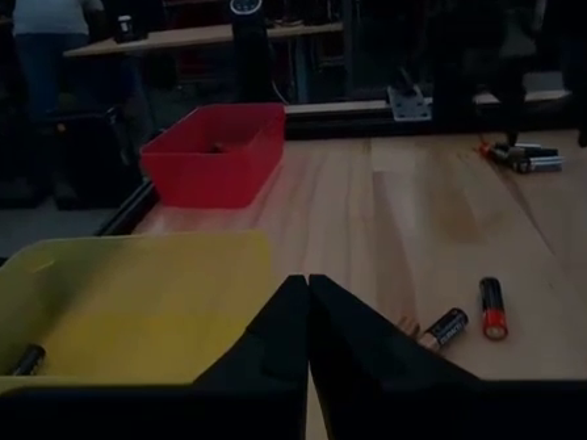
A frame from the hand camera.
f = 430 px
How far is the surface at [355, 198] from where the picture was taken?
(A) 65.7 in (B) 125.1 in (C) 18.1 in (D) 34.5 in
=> C
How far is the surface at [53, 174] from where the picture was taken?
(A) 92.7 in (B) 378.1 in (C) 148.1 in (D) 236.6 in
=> A
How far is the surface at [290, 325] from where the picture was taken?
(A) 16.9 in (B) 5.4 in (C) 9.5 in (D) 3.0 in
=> D
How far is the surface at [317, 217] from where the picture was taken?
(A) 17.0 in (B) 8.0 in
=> A
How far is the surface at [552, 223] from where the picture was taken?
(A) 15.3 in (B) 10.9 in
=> A
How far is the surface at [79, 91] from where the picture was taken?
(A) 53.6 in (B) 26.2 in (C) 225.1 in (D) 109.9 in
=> D
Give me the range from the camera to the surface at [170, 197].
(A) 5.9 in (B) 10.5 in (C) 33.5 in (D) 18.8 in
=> D
